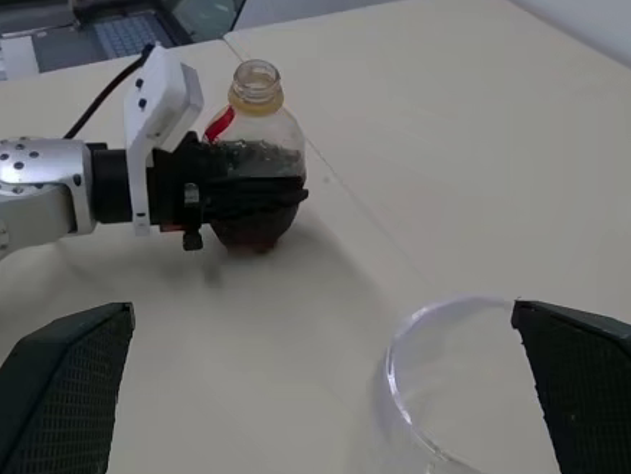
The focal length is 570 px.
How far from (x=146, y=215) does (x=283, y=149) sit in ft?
0.326

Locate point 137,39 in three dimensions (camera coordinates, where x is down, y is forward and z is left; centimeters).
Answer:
(-34.4, 97.5, 31.0)

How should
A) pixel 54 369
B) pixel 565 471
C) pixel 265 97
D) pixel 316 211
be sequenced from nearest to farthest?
pixel 54 369, pixel 565 471, pixel 265 97, pixel 316 211

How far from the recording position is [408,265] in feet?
1.390

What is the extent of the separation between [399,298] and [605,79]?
421mm

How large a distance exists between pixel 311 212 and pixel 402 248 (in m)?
0.078

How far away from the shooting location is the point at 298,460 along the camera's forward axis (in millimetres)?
306

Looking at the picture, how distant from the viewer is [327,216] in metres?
0.458

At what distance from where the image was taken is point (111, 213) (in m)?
0.353

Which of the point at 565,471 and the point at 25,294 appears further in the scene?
the point at 25,294

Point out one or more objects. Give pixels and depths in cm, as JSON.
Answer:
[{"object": "dark drink", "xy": [255, 231], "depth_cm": 40.0}, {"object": "bottle", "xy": [261, 157], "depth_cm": 37.2}]

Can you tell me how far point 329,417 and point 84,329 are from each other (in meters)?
0.268

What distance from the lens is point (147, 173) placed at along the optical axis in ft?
1.116

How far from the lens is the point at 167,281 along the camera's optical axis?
15.61 inches

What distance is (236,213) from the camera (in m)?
0.383

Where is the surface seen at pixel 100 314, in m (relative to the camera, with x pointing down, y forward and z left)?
(0.012, 0.086, 0.034)

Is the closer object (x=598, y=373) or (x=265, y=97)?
(x=598, y=373)

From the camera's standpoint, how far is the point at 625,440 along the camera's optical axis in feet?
0.245
